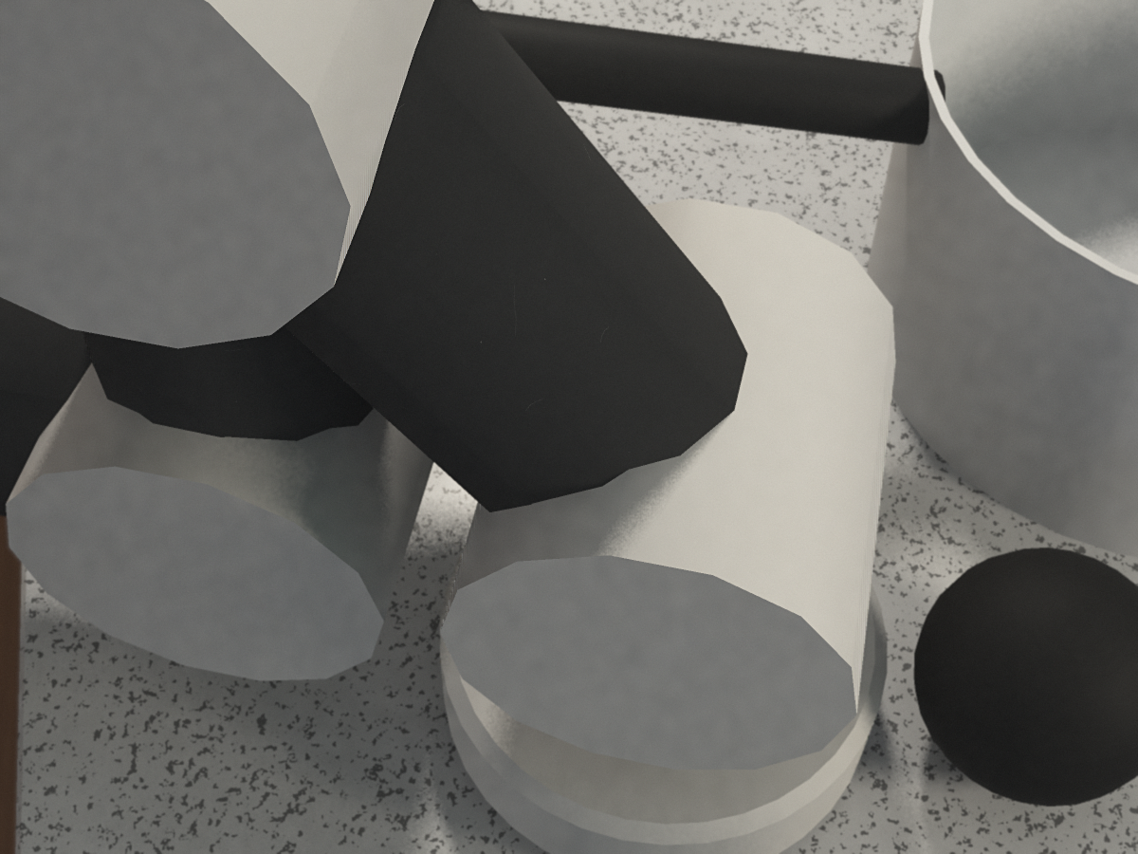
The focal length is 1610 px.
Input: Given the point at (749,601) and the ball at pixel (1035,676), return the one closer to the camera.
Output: The point at (749,601).
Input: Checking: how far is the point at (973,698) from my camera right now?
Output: Roughly 0.415 metres.
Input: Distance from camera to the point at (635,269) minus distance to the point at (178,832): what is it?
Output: Roughly -0.115 metres.
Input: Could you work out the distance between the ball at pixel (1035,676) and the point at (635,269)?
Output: Roughly 0.161 metres.
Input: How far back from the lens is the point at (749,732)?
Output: Roughly 0.375 metres.
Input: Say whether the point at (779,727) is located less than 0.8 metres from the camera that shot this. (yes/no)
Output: Yes.
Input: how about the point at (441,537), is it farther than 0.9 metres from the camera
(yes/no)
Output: No.
